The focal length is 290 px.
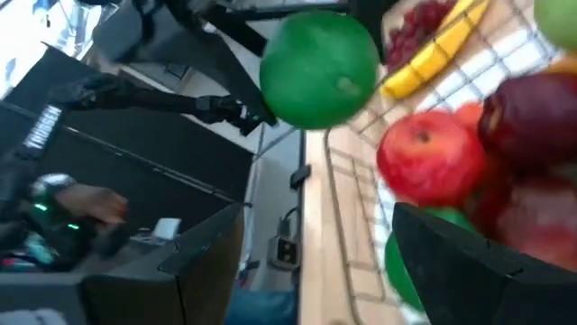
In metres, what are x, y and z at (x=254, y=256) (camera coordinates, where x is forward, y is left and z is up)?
(2.079, 0.249, -0.659)

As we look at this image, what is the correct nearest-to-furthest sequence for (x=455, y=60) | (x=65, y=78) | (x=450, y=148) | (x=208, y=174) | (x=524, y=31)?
(x=450, y=148) < (x=524, y=31) < (x=455, y=60) < (x=65, y=78) < (x=208, y=174)

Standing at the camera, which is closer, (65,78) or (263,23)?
(263,23)

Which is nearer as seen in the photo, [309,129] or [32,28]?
[309,129]

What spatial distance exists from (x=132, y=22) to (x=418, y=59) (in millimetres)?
356

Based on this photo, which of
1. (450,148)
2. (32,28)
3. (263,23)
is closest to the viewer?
(450,148)

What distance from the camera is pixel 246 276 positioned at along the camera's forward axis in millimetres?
2058

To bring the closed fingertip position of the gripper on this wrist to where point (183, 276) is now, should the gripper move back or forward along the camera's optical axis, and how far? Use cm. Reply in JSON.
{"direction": "back", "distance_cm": 4.9}

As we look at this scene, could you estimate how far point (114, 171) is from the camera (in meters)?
1.93

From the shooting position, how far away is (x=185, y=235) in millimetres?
78

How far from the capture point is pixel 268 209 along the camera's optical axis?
7.268 ft

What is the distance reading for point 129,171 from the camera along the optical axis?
199.0 centimetres

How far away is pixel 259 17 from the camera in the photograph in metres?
0.58

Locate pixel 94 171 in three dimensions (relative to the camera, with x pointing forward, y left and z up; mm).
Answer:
(1858, 1255, -49)

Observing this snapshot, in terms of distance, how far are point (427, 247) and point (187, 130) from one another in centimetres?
246.9

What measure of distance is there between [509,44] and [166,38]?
1.205 feet

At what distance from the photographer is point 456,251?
7.0 centimetres

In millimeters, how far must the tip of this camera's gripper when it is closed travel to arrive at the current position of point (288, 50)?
85

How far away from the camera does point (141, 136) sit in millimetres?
2106

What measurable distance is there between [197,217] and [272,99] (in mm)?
2202

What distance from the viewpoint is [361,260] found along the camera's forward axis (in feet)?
1.23

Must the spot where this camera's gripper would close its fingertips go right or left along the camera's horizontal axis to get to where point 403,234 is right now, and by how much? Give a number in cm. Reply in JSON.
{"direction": "right", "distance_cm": 2.7}

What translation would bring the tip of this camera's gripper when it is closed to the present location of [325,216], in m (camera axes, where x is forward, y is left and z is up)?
(0.355, -0.046, -0.064)

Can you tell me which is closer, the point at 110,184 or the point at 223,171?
the point at 110,184

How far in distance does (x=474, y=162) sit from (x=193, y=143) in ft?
7.74

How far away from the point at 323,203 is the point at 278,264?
0.395ft

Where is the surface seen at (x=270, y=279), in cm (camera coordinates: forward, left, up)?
(182.9, 11.7, -72.2)
